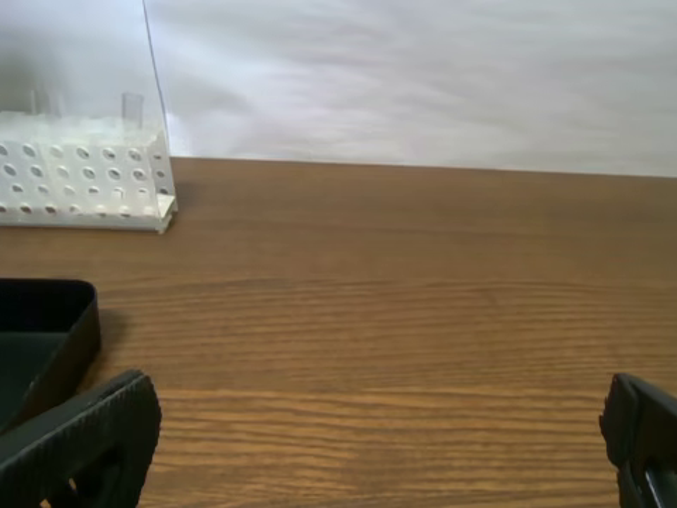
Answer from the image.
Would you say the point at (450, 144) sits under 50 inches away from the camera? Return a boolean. true
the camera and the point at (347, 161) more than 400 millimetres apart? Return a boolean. true
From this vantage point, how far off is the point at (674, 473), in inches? 2.6 inches
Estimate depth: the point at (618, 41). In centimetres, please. 52.8 centimetres
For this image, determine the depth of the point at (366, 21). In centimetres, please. 52.9 centimetres
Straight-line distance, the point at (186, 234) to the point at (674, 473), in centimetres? 44.3 centimetres
